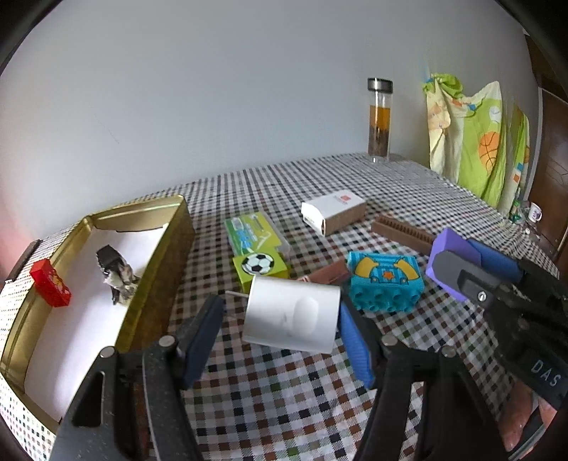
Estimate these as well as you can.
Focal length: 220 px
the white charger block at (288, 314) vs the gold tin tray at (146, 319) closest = white charger block
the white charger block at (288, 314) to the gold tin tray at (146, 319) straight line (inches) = 4.2
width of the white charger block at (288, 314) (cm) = 4.5
